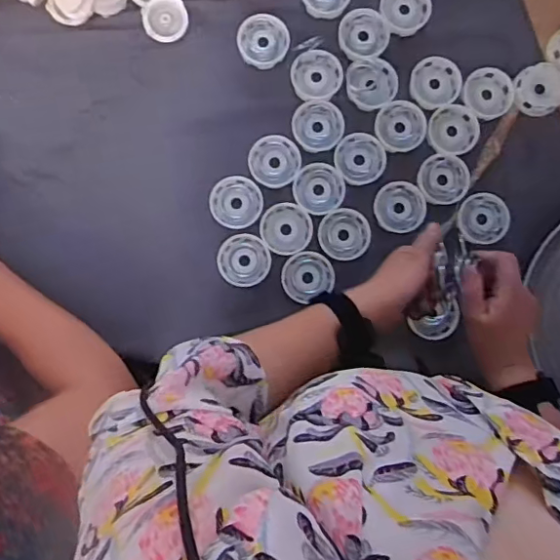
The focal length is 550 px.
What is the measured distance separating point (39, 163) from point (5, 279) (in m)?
0.146

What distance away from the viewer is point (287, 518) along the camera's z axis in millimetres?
229

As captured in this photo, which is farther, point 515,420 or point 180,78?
point 180,78

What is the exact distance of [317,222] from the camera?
25.65 inches

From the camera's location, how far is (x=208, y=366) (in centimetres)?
39.3

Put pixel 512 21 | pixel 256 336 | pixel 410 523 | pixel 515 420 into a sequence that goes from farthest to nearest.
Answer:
pixel 512 21 > pixel 256 336 > pixel 515 420 > pixel 410 523

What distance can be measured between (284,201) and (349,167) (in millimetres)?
86

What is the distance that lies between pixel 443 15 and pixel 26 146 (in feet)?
1.698

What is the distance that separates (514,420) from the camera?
35.9 centimetres

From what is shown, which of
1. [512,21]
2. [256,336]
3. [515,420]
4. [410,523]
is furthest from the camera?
[512,21]

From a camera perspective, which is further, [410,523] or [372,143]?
[372,143]

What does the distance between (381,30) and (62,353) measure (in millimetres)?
511

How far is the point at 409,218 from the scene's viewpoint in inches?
25.53

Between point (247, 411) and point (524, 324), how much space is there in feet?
0.848

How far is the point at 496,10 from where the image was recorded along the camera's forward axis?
0.630 metres

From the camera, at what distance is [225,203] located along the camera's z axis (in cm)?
65.3

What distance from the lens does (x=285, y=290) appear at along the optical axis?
65.3 cm

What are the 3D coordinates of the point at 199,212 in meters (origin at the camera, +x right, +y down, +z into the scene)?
(-0.097, -0.082, 0.666)

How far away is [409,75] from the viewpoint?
65.2 centimetres

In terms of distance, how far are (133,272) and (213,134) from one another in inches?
7.60

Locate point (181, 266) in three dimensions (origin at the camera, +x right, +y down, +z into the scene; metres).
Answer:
(-0.117, -0.016, 0.662)

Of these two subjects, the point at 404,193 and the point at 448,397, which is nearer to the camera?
the point at 448,397

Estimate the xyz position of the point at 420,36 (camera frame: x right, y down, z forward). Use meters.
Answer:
(0.170, -0.294, 0.667)
